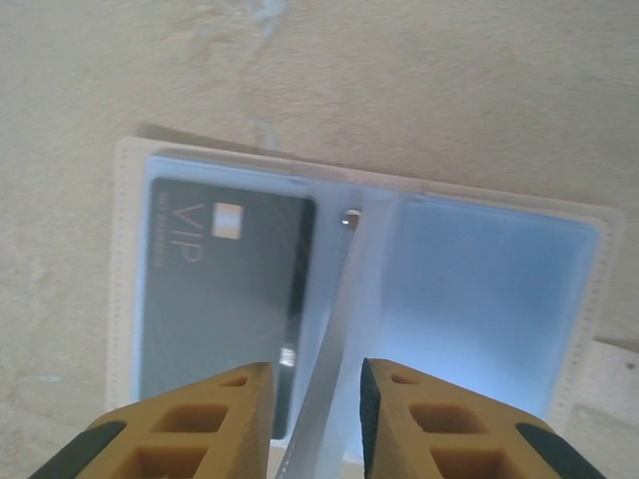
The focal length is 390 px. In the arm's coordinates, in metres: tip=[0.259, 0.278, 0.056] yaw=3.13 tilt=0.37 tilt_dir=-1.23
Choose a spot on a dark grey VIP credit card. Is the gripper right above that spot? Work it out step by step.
Dark grey VIP credit card: pixel (230, 248)
Where the gripper would land: (333, 332)
Offset right in the image ≈ -0.035 m
Offset up in the image ≈ 0.026 m
Image right, in the arm's axes = (cos(yaw), sin(yaw)) = (cos(3.13), sin(3.13)) = (-1.000, 0.012)
Image up, in the arm's axes = (-sin(yaw), cos(yaw)) = (-0.012, -1.000)
Move = offset right × image right + offset up × image up = -0.035 × (-1.000, 0.012) + 0.026 × (-0.012, -1.000) = (0.035, -0.026) m
New position = tip + move = (0.259, 0.278) + (0.035, -0.026) = (0.294, 0.252) m
Length of the move = √(0.035² + (-0.026)²) = 0.044 m
Lined up (within 0.02 m)? 0.044 ≥ 0.02, so no
